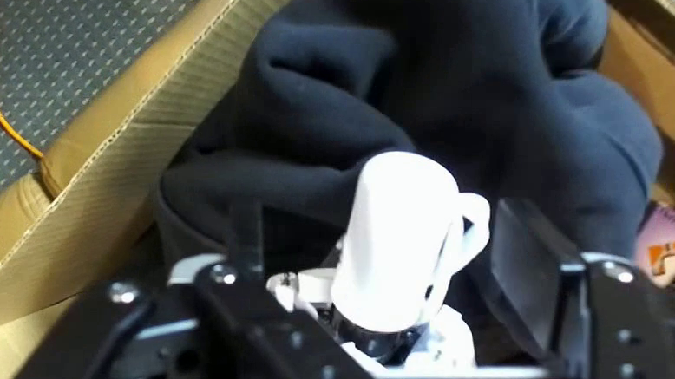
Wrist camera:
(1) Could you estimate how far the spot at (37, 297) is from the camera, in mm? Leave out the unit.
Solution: 416
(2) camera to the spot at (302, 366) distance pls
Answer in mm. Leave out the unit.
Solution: 91
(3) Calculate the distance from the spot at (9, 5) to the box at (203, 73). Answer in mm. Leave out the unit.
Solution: 1097
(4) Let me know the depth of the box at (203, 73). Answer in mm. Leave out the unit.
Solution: 343
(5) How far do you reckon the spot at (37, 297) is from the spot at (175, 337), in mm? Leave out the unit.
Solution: 354
